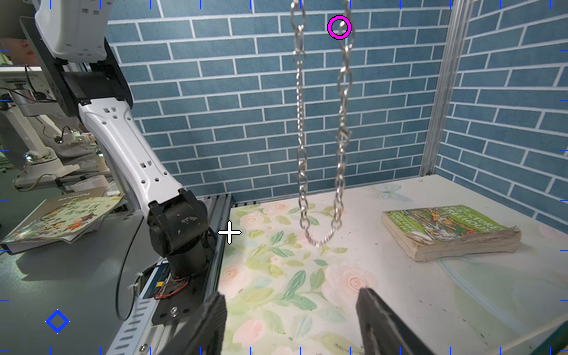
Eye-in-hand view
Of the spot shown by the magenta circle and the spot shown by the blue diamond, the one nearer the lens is the spot shown by the blue diamond.
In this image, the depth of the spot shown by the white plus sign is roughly 0.497m.
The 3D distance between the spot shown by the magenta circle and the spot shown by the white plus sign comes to 0.571m.
